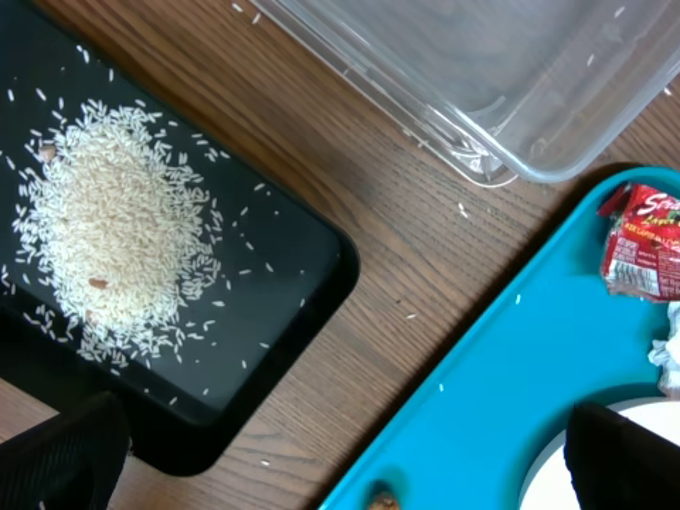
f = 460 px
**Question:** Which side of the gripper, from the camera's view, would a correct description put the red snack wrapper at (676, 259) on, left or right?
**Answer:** Right

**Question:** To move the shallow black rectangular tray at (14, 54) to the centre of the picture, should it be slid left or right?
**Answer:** Right

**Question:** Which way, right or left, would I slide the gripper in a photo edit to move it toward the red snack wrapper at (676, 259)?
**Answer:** Right

